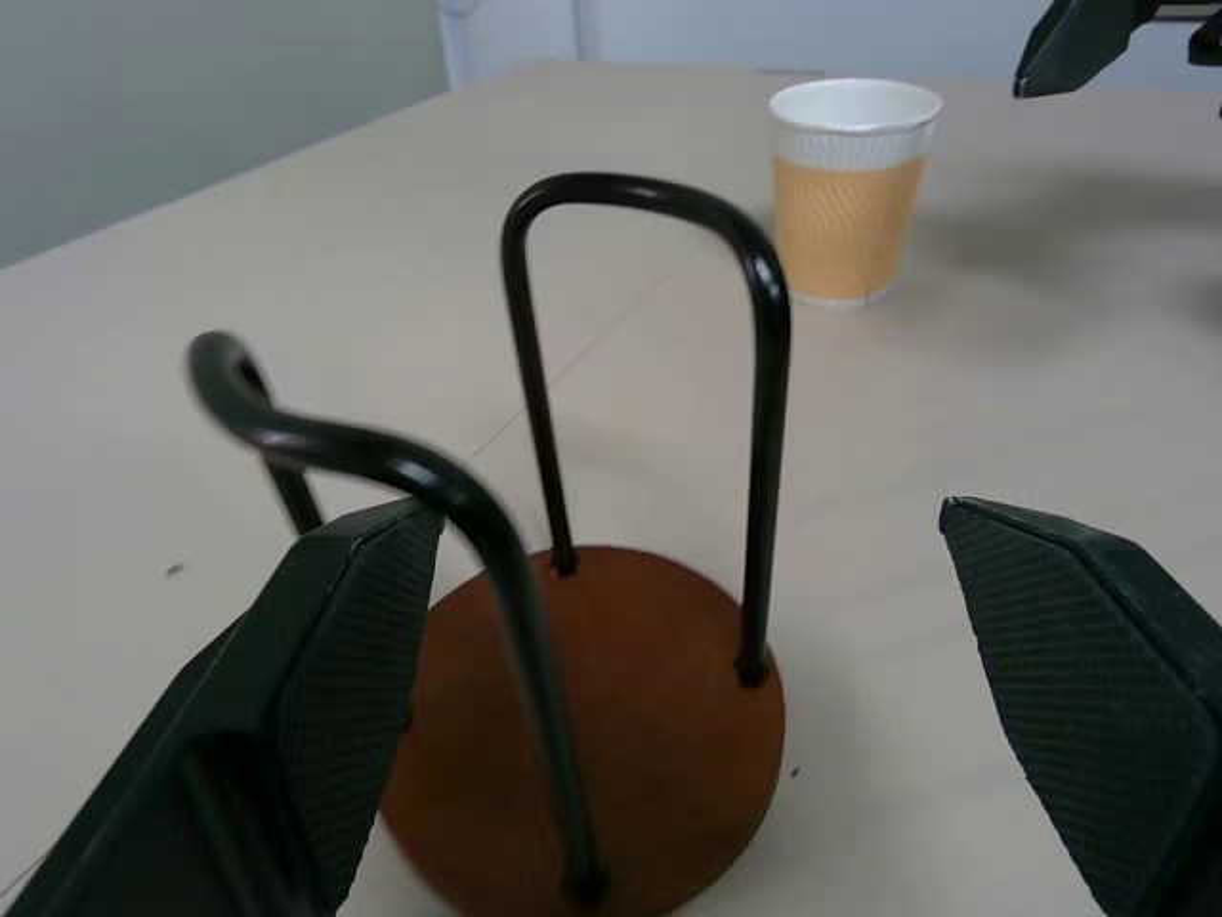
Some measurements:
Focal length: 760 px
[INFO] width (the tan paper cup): 6.0 cm
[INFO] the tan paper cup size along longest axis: 10.4 cm
